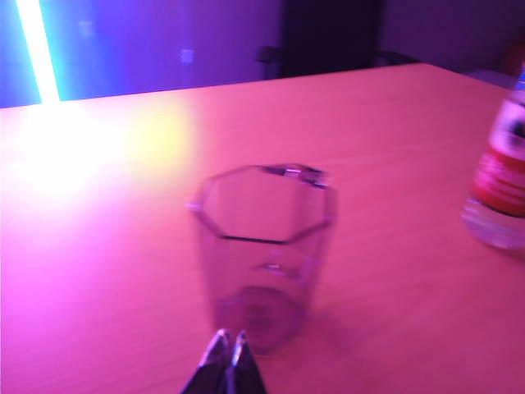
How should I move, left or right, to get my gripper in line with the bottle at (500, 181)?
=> right
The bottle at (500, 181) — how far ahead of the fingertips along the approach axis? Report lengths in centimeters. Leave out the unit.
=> 22.2
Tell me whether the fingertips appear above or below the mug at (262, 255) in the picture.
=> Below
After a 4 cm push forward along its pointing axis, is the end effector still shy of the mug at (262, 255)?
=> Yes
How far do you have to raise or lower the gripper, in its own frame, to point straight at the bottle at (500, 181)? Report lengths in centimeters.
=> 6.3 down
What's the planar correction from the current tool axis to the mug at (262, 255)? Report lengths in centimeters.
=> 0.5 right, 3.7 down
